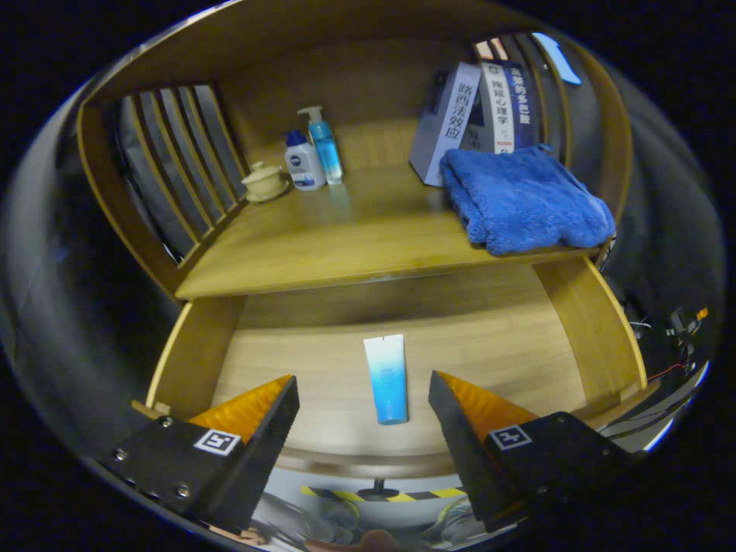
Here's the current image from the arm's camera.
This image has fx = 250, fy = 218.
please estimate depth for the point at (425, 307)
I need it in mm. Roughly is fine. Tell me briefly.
Depth: 317 mm.
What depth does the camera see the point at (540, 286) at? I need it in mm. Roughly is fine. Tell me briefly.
About 307 mm.
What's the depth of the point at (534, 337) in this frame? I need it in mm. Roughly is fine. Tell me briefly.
Roughly 251 mm.
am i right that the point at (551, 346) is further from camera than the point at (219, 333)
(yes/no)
no
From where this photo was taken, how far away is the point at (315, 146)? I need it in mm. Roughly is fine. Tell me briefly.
383 mm, roughly.
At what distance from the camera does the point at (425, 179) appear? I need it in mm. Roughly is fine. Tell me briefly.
Roughly 353 mm.
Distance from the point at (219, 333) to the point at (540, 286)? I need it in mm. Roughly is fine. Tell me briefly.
Somewhere around 462 mm.
